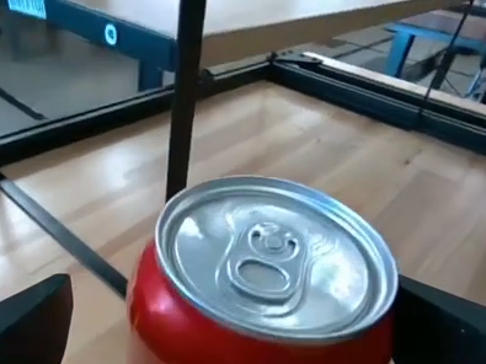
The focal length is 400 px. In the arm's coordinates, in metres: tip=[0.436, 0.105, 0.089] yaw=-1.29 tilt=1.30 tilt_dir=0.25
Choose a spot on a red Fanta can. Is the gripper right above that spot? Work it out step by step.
Red Fanta can: at (265, 309)
Where the gripper would land: (224, 293)
Offset right in the picture ≈ 0.003 m
Offset up in the picture ≈ -0.025 m
Picture right, in the arm's axes = (cos(yaw), sin(yaw)) = (cos(-1.29), sin(-1.29)) = (0.277, -0.961)
Picture up, in the arm's axes = (-sin(yaw), cos(yaw)) = (0.961, 0.277)
Move = offset right * picture right + offset up * picture up = 0.003 * (0.277, -0.961) + (-0.025) * (0.961, 0.277) = (-0.023, -0.010) m
Target = tip + move = (0.436, 0.105) + (-0.023, -0.010) = (0.413, 0.095) m
Length of the move = sqrt((-0.023)^2 + (-0.010)^2) = 0.025 m
Lined up (within 0.02 m)? 0.025 >= 0.02, so no
